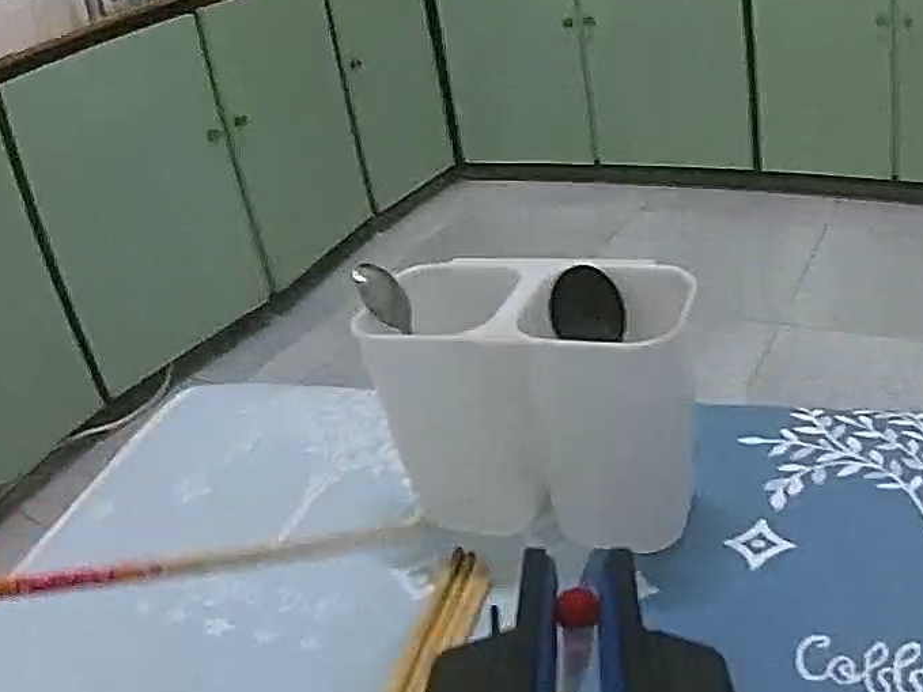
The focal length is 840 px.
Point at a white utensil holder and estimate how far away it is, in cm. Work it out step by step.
Pixel: (507, 419)
Endpoints: (382, 400), (690, 406)
Size in the image = sqrt((690 - 382)^2 + (406 - 400)^2) = 308 px
Actual size ≈ 14.4 cm
Depth = focal length * actual size / size in the image = 840 * 14.4 / 308 = 39.3 cm
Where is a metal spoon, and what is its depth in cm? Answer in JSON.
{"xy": [386, 302], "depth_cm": 39.8}
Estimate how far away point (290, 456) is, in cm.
50.6
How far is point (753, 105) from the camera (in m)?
2.045
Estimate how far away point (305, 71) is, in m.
1.869
